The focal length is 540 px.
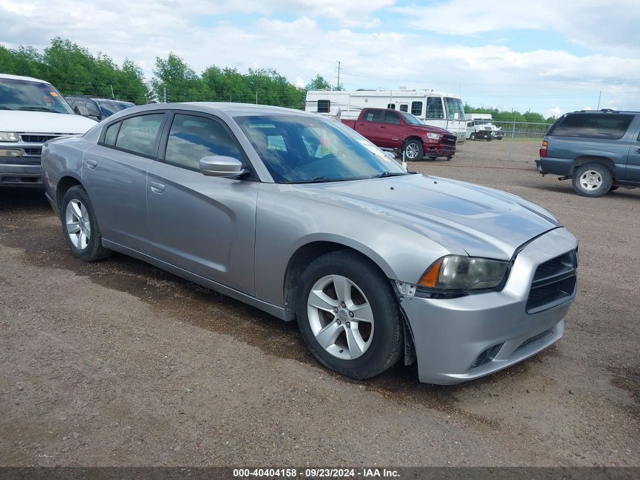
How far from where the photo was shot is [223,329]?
13.0 feet

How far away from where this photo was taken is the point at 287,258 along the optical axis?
11.3ft

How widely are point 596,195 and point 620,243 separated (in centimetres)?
509

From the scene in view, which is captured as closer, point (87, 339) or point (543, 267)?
point (543, 267)

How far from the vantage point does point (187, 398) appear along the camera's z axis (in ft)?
9.91

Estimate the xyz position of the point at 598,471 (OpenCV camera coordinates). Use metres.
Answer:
(1.32, 1.09, 2.53)

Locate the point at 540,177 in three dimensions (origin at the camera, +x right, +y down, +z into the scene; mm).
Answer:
(6588, -1857, 15985)

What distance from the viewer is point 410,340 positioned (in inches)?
117

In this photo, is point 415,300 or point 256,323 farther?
point 256,323

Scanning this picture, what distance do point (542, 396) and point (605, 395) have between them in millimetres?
393

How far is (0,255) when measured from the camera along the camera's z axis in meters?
5.65

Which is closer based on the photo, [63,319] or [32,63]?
[63,319]

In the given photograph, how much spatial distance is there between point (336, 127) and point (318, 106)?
25.3 metres

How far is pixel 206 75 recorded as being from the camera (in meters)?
60.1

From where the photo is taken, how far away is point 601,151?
1173 cm

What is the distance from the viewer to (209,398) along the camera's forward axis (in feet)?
9.93

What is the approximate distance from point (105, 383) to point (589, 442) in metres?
2.68

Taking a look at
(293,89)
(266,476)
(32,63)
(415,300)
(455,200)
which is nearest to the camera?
(266,476)

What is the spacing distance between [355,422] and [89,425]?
4.49ft

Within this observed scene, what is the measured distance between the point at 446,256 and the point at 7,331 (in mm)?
3101

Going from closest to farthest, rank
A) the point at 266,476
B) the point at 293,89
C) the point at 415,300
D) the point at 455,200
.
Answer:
the point at 266,476 → the point at 415,300 → the point at 455,200 → the point at 293,89

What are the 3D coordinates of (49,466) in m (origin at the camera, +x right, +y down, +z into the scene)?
(-1.22, 1.02, 2.42)

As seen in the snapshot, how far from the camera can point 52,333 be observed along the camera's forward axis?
380 cm
